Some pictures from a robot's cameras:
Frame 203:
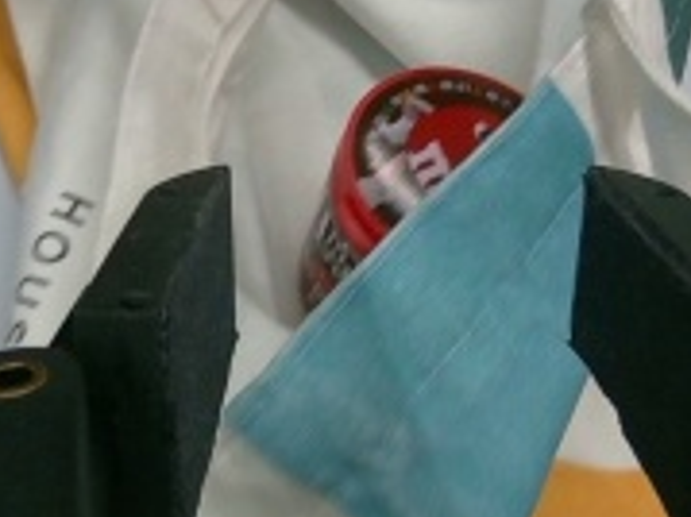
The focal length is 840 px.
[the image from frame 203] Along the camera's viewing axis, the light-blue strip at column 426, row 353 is fifteen centimetres out.
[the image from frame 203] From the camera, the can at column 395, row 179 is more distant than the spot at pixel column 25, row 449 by fifteen centimetres.
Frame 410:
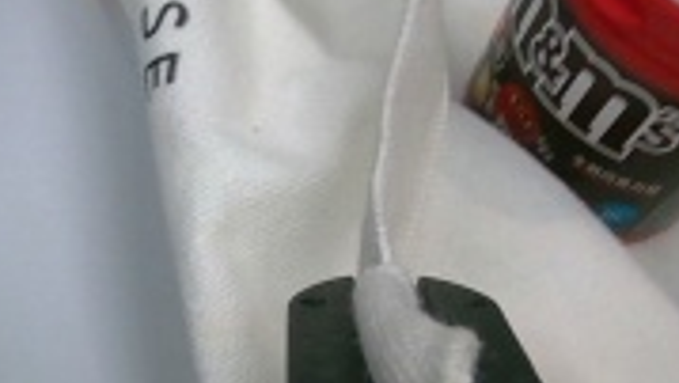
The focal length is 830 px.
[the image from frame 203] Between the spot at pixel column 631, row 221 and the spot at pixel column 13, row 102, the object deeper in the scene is the spot at pixel column 13, row 102.
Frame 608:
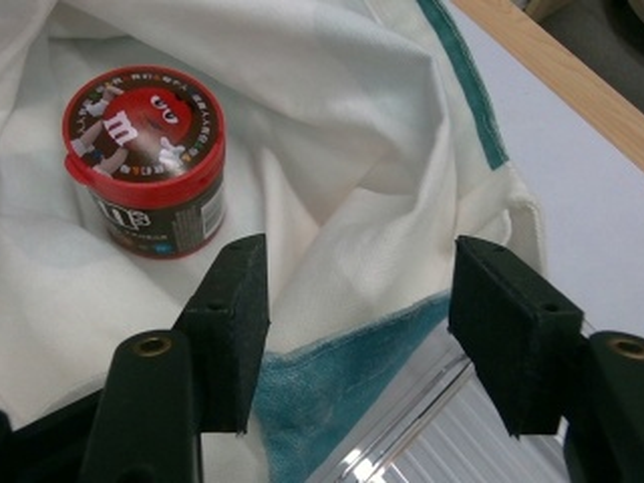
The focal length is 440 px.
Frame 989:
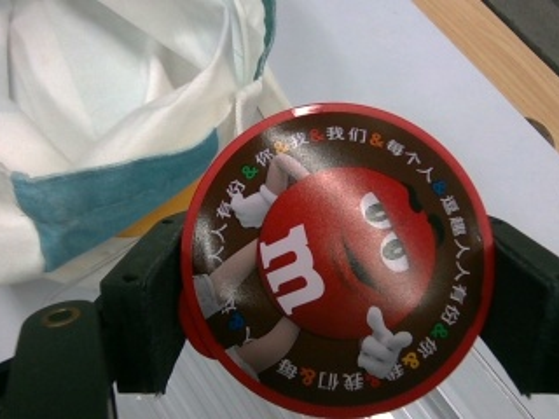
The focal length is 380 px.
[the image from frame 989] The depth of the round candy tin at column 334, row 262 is eight centimetres.
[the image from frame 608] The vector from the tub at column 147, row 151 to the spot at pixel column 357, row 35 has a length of ten centimetres.
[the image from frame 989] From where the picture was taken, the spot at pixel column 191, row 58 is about twenty-four centimetres away.
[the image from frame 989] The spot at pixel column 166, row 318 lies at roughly eight centimetres from the camera.
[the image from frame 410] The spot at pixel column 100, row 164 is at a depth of nineteen centimetres.
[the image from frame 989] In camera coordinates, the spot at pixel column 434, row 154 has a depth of eight centimetres.
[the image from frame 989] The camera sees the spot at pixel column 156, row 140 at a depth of nineteen centimetres.
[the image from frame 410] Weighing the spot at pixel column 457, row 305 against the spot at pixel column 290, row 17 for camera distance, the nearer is the spot at pixel column 457, row 305.
